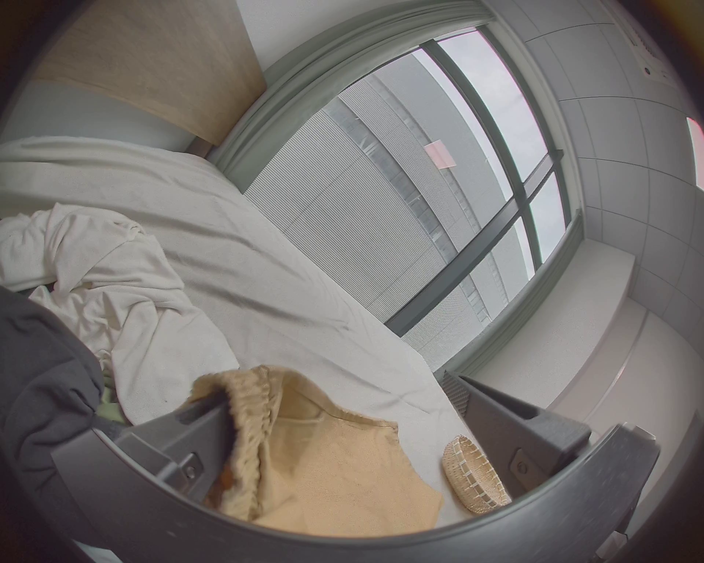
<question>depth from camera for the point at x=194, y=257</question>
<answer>279 millimeters.</answer>
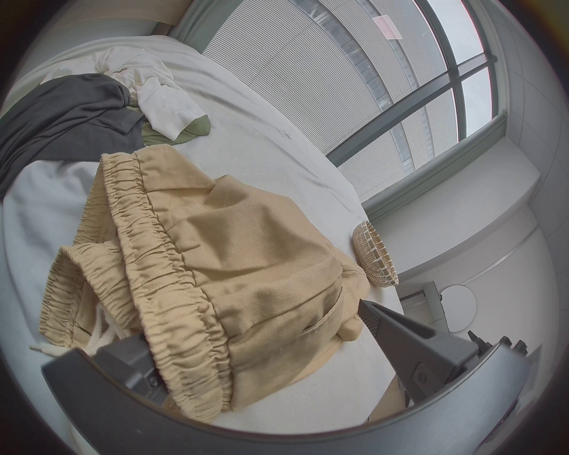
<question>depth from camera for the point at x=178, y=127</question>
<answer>185 millimeters.</answer>
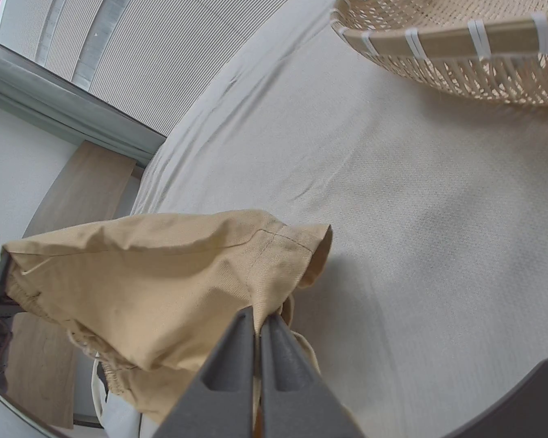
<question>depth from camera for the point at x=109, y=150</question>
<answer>1100 millimeters.</answer>
